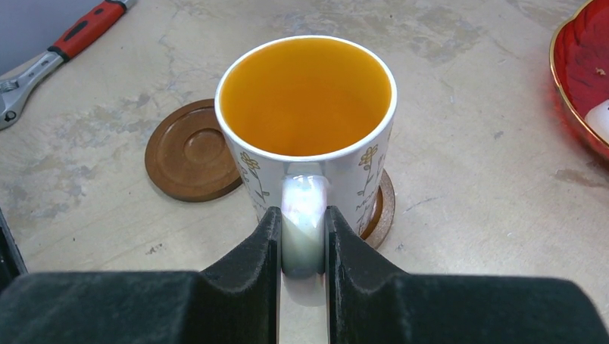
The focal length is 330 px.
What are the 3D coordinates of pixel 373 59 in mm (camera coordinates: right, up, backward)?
(35, 57, -168)

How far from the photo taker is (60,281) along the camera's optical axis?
34 millimetres

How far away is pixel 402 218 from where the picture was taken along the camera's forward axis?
0.256 m

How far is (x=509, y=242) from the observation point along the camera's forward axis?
237 mm

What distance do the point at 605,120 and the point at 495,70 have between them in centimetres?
11.1

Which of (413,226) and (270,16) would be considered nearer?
(413,226)

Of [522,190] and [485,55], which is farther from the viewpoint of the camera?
[485,55]

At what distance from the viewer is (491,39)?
34.3 cm

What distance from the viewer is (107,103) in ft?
1.188

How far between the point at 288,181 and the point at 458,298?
0.111 metres

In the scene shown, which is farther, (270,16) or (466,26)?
(270,16)

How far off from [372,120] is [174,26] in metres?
0.346

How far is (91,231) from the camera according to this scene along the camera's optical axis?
0.928 ft

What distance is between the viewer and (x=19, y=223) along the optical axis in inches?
11.65

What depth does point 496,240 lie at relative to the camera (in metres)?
0.238

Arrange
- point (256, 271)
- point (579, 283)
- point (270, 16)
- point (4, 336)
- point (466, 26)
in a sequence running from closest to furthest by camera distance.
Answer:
point (4, 336)
point (256, 271)
point (579, 283)
point (466, 26)
point (270, 16)

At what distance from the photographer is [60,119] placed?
359mm

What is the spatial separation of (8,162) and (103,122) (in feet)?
0.327

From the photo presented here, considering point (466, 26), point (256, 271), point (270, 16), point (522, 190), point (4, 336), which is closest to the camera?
point (4, 336)

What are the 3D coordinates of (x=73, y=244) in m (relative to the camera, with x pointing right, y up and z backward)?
(-0.197, -0.062, -0.278)

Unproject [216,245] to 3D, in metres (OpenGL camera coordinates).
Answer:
(-0.071, -0.059, -0.263)

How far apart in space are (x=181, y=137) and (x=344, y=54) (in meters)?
0.193

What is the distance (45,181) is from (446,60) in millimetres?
414
